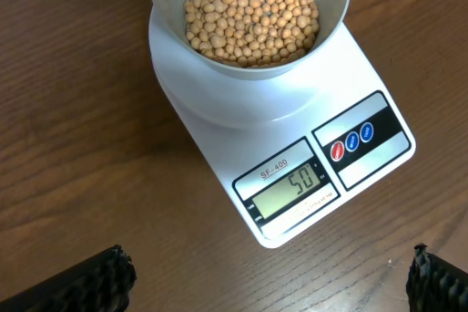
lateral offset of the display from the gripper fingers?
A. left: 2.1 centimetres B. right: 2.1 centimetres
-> B.
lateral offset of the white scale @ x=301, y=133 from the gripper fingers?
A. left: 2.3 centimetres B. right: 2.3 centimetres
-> B.
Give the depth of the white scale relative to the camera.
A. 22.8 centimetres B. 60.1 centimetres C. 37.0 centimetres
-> A.
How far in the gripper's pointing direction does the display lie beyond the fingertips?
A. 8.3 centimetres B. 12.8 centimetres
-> B.
